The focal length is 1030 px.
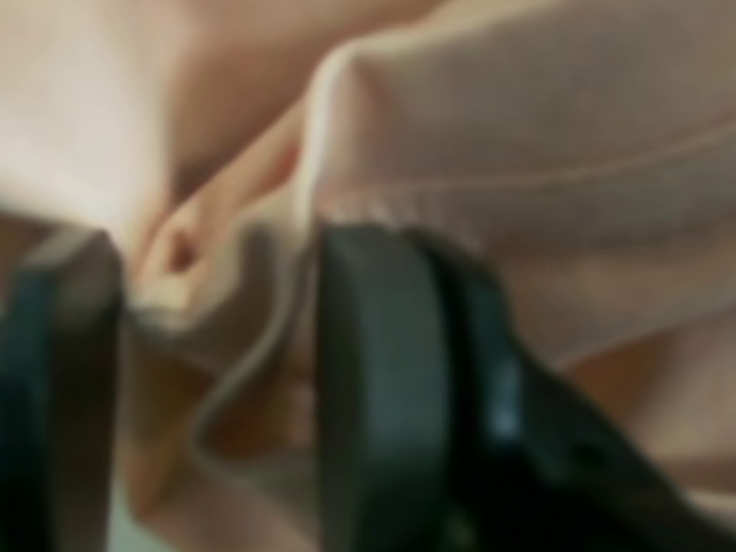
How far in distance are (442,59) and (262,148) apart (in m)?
0.02

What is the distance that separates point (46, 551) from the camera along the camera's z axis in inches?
3.36

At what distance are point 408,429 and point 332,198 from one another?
0.05 metres

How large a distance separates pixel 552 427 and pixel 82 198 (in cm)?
7.1

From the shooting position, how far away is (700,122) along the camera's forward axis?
0.13 m

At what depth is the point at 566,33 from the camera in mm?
127

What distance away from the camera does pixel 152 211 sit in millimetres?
132

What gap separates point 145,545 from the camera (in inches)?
5.80

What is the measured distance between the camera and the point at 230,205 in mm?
130

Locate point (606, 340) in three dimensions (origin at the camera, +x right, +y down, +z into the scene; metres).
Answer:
(0.030, 0.009, 0.137)

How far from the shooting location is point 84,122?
0.429 feet

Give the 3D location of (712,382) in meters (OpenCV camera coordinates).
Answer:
(0.045, 0.015, 0.143)

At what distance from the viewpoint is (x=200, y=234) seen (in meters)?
0.13

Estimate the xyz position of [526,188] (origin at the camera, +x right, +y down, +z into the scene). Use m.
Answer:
(0.019, -0.011, 0.132)

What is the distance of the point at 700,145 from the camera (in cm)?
13.2
